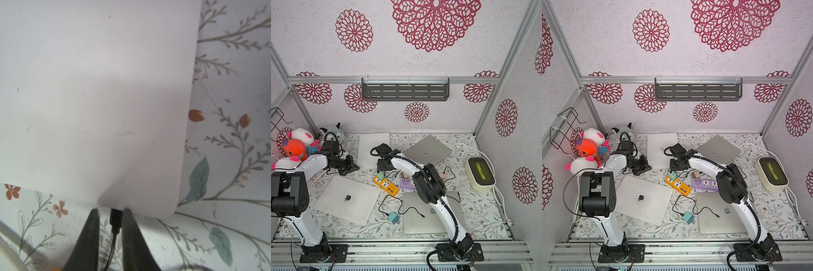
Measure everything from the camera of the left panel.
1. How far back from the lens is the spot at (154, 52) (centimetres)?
Roughly 9.1 cm
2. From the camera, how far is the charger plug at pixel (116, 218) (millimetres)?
Roughly 100 mm
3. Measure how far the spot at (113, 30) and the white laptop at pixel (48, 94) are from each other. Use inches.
Roughly 2.1 in
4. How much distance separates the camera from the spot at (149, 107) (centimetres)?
Roughly 9.2 cm
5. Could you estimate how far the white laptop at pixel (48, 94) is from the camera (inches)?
Roughly 3.5 in
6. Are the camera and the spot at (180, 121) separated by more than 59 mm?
Yes
